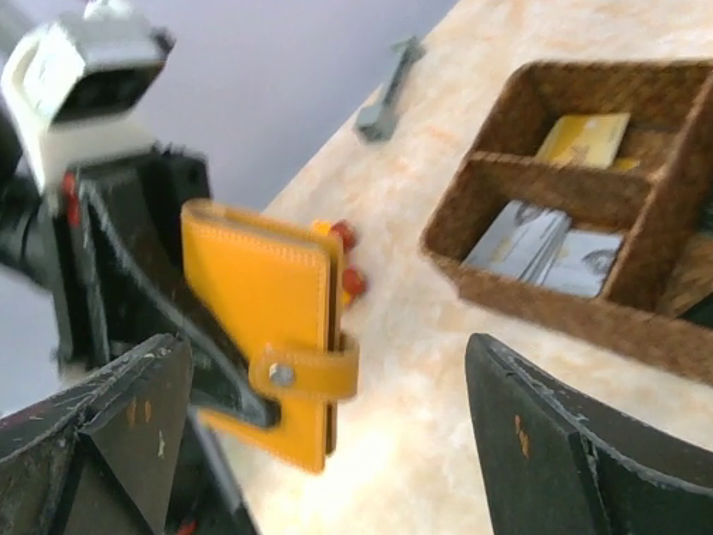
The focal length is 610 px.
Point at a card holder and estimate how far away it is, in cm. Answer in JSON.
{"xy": [261, 264], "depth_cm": 23.3}
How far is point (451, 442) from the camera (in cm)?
45.3
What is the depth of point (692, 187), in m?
0.402
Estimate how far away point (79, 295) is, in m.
0.267
